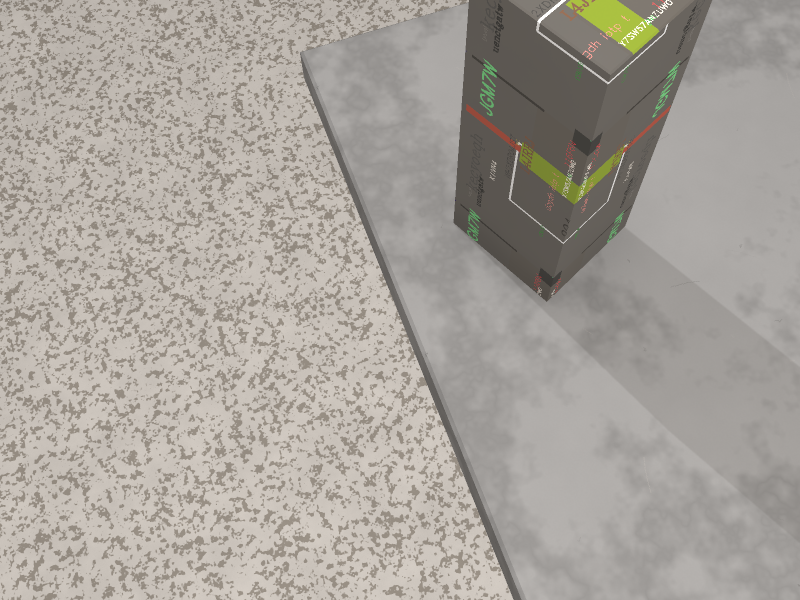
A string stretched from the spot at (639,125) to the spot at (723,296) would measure 0.148 metres.
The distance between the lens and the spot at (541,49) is 0.393 metres.
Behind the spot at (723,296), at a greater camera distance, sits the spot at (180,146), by 0.963 metres.
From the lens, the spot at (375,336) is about 1.375 metres away.
